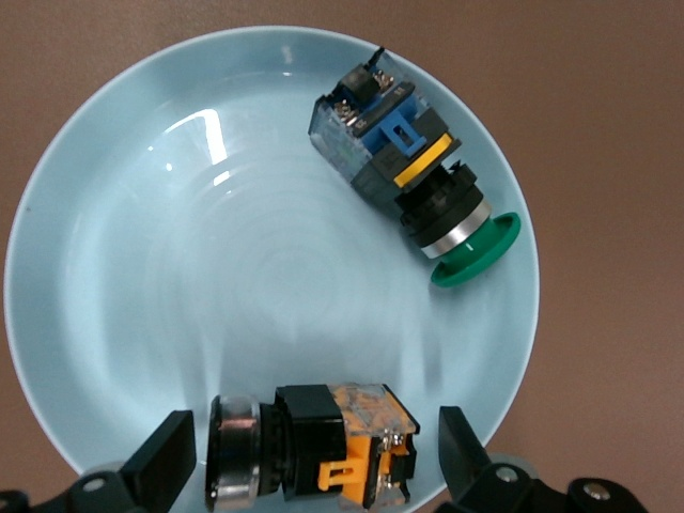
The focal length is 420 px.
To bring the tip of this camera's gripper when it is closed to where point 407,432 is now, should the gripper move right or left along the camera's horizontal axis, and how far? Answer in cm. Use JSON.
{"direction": "right", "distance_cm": 3.1}

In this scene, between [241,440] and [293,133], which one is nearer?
[241,440]

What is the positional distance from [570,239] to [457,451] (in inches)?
4.30

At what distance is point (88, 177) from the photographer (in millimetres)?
146

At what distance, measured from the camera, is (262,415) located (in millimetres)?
133

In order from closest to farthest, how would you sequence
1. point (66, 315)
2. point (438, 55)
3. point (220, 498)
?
point (220, 498) < point (66, 315) < point (438, 55)

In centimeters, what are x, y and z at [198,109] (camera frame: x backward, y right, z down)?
(-15.4, -5.5, -5.7)

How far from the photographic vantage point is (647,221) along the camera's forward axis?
185mm

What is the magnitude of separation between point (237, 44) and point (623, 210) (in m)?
0.17

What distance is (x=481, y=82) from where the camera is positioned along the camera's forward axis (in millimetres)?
174

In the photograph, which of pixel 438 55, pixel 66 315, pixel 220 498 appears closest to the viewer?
pixel 220 498

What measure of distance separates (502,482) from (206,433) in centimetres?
11.0

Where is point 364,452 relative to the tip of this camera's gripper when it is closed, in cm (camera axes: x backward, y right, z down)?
(3.0, 1.7, 0.0)

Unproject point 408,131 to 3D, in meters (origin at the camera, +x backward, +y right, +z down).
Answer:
(-0.131, 0.020, -0.041)

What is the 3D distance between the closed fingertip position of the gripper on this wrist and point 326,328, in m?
0.04

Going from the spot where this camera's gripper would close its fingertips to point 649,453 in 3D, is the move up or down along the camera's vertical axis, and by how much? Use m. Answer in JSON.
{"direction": "down", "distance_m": 0.025}

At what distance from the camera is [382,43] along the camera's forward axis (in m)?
0.17

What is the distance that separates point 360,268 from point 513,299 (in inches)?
2.44

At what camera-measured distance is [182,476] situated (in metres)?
0.14

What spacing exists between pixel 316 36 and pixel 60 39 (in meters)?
0.10

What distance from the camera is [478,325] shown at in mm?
171

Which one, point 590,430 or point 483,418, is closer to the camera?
point 483,418

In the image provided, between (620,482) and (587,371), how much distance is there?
54 mm

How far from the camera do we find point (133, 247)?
0.15 meters

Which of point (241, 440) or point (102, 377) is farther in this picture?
point (102, 377)

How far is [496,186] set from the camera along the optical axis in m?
0.16

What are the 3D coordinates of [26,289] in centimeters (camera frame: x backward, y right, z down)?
(-13.6, -10.5, 0.9)
